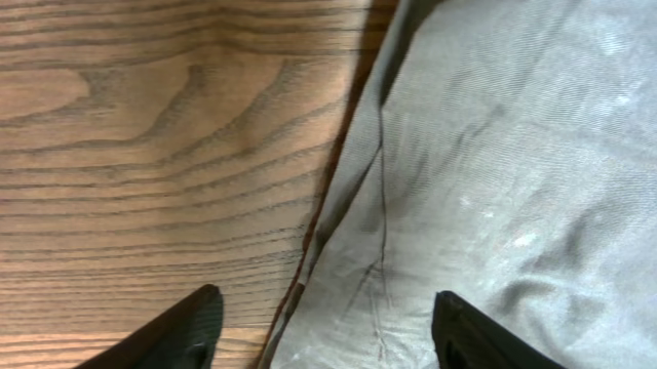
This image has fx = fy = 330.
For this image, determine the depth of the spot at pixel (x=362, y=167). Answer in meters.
That's 0.123 meters.
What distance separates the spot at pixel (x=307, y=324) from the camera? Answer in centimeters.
About 16.2 centimeters from the camera.
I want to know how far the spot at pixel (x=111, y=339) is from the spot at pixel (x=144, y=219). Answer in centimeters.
Somewhere around 8.0 centimeters.
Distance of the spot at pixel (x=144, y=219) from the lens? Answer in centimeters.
I'd say 13.4 centimeters.
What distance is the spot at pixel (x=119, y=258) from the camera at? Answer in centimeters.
About 14.3 centimeters.
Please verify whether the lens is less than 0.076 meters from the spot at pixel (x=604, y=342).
No
